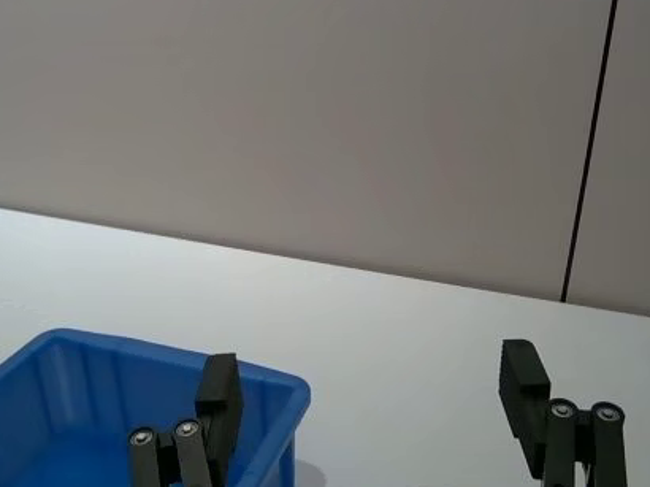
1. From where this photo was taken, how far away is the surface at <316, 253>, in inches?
Close to 25.1 in.
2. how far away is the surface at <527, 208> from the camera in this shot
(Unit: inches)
It's 21.4 in away.
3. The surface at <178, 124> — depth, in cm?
Roughly 62.4 cm.
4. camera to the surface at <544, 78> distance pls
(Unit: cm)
Approximately 49.1 cm.
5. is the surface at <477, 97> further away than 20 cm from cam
Yes
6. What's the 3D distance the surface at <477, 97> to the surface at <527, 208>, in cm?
About 10.8 cm apart.
